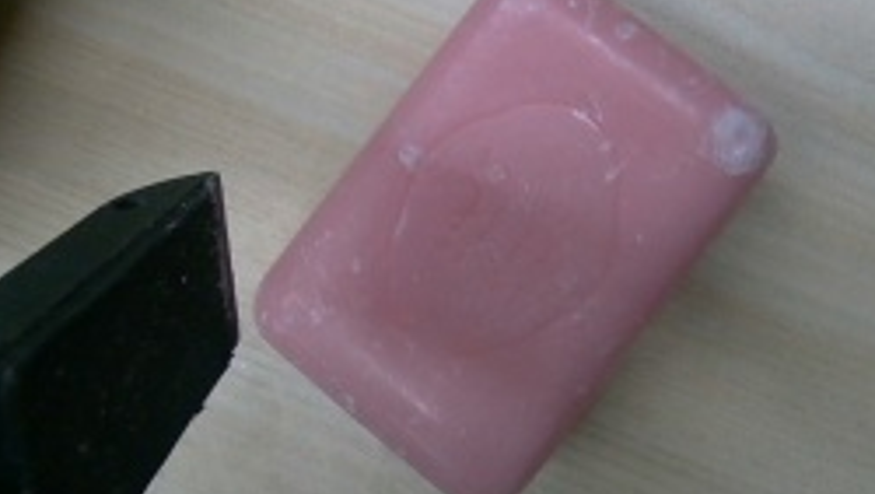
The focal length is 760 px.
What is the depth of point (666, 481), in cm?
13.9
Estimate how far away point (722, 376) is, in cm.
13.9
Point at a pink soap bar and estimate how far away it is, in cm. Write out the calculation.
Location: (558, 166)
Opposite edges: (365, 422), (659, 35)
Size in pixels = √((659 − 365)² + (422 − 35)²) = 486 px
Real size ≈ 7.4 cm
Depth = focal length × real size / size in pixels = 760 × 7.4 / 486 = 11.6 cm
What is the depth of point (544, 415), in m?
0.113
